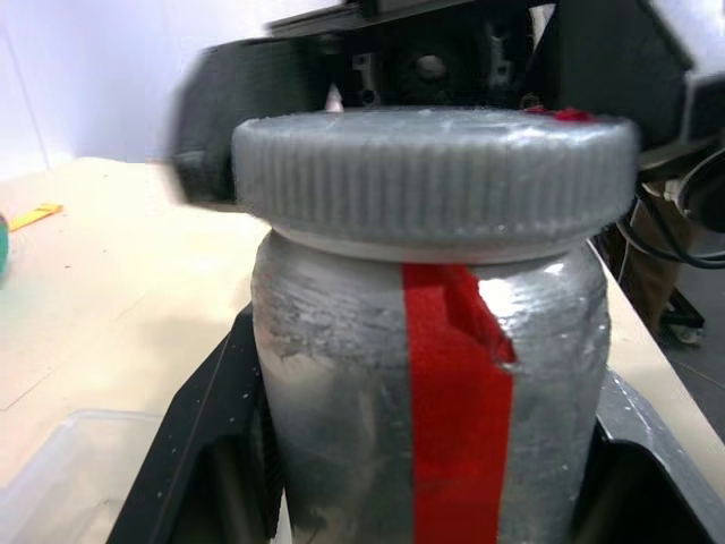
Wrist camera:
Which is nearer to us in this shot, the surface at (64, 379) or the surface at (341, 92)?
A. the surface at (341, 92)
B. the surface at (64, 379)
A
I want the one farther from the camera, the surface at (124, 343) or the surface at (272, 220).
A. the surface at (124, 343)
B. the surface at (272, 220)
A
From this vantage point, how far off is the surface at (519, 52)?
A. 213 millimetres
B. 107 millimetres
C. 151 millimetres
B
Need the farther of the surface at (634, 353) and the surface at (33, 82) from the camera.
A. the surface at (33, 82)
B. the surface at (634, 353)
A
